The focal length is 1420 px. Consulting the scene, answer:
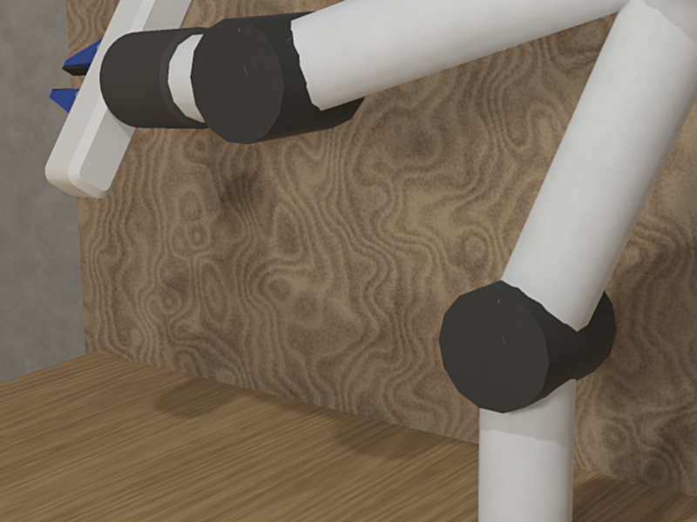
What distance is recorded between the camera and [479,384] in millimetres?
733

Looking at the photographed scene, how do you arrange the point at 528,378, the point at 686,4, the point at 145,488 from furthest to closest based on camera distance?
the point at 145,488, the point at 528,378, the point at 686,4

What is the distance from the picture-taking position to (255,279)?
1125 mm

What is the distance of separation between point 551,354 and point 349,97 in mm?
169

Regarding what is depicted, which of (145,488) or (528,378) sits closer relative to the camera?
(528,378)

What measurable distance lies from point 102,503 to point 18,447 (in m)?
0.129

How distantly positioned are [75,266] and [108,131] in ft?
9.765

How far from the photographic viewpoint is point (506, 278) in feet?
2.394

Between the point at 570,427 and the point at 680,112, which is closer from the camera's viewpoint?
the point at 680,112

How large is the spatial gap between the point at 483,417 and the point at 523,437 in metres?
0.026

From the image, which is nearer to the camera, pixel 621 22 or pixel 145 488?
pixel 621 22

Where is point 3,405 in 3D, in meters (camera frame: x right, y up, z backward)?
(-0.272, -0.114, -1.118)

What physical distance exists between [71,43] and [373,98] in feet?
1.028

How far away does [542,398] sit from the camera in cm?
73.3

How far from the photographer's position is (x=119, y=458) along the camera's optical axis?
39.56 inches

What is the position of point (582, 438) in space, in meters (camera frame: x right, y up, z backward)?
(0.160, -0.122, -0.973)

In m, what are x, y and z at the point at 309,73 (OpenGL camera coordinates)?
(-0.020, 0.097, -0.732)

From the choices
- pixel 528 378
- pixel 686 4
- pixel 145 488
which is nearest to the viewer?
pixel 686 4

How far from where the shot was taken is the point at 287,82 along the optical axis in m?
0.723

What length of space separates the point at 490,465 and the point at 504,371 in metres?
0.061

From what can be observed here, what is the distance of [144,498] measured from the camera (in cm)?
93.6

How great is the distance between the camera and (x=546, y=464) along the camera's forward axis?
74.3 cm

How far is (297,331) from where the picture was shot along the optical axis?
1109 millimetres
